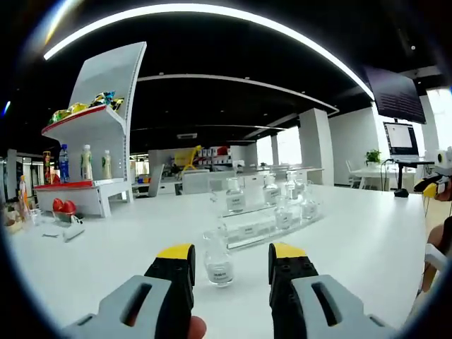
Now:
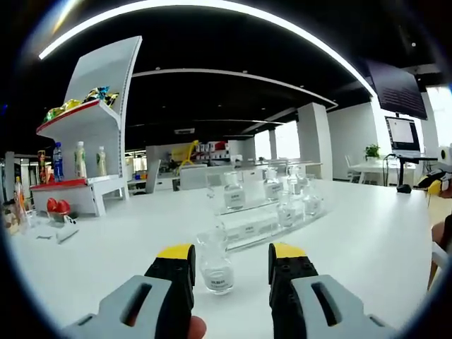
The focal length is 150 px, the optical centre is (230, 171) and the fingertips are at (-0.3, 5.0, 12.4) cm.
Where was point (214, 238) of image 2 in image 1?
[217, 235]
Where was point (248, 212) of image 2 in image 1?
[248, 215]
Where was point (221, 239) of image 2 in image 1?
[223, 236]
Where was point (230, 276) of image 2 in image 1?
[230, 270]
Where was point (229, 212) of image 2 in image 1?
[230, 214]
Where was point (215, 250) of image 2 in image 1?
[218, 246]
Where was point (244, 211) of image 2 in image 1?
[244, 214]
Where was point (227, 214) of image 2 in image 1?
[229, 216]
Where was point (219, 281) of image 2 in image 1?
[220, 273]
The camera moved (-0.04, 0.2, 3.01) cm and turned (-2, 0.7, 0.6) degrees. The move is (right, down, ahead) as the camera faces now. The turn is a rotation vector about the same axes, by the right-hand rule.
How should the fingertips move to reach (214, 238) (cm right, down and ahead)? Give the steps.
Same point in image 1: (217, 235)
Lens distortion: small
With the camera's turn undone = (217, 235) rotated by (2, -0.7, -0.6) degrees = (216, 229)
Shift in y = 229 - 238 = -9 px, too small to triangulate
Depth by eye ≈ 16.4 cm
Right of the camera ≈ -1.9 cm
Down from the camera ≈ 7.9 cm
From the fingertips = (right, down, depth) - fingertips = (-1.9, 7.9, 16.4) - (-0.3, 5.0, 12.4) = (-1.6, 2.9, 4.0) cm
Between the fingers? no
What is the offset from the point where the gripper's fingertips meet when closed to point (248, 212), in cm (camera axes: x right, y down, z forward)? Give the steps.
Same point in image 1: (248, 215)
Lens distortion: small
With the camera's turn undone = (248, 215) rotated by (2, -0.7, -0.6) degrees = (246, 209)
Shift in y = 209 - 212 = -3 px, too small to triangulate
Depth by eye ≈ 31.8 cm
Right of the camera ≈ 4.0 cm
Down from the camera ≈ 9.1 cm
From the fingertips = (right, down, depth) - fingertips = (4.0, 9.1, 31.8) - (-0.3, 5.0, 12.4) = (4.3, 4.1, 19.4) cm
Between the fingers? no
